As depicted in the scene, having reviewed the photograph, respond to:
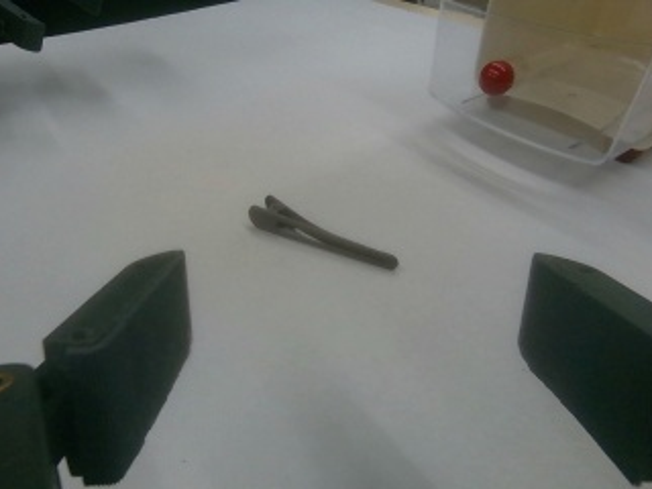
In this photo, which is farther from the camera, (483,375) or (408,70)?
(408,70)

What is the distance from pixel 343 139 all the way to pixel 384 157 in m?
0.036

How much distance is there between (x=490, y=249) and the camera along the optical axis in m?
0.239

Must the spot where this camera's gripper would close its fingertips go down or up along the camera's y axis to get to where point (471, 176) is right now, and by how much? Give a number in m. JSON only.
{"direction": "up", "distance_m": 0.051}

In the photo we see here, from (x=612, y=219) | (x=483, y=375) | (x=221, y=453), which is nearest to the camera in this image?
(x=221, y=453)

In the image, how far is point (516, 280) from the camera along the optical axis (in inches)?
8.81

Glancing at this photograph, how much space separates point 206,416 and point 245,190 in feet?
0.476

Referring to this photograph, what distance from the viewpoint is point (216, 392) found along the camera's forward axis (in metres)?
0.176

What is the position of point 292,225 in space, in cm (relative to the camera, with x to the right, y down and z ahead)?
(-1.9, -1.1, 24.3)

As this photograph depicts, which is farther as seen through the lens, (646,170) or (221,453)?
(646,170)

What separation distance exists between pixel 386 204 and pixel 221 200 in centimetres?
9.9

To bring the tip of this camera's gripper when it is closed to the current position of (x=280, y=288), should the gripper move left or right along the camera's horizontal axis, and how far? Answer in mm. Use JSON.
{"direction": "left", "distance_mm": 29}

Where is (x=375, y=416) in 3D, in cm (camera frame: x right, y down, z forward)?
(1.9, 6.6, 17.0)

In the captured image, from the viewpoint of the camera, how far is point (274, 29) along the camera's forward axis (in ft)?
1.582

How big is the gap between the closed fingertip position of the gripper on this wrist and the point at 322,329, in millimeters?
93

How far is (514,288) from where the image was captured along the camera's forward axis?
22.0 cm

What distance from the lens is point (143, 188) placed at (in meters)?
0.274

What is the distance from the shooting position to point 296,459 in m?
0.158

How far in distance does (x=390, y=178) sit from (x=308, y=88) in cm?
14.2

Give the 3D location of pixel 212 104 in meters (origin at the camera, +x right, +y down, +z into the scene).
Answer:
(-0.091, -0.113, 0.355)

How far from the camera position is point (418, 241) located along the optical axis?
0.243 m

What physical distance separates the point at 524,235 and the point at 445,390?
0.113 m

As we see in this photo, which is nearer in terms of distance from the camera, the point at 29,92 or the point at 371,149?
the point at 371,149

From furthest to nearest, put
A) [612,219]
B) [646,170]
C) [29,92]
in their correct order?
[29,92], [646,170], [612,219]

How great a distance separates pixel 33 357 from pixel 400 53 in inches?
15.63

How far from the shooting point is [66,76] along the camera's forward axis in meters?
0.396

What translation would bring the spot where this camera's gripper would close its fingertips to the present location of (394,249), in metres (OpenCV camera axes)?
(0.030, -0.004, 0.126)
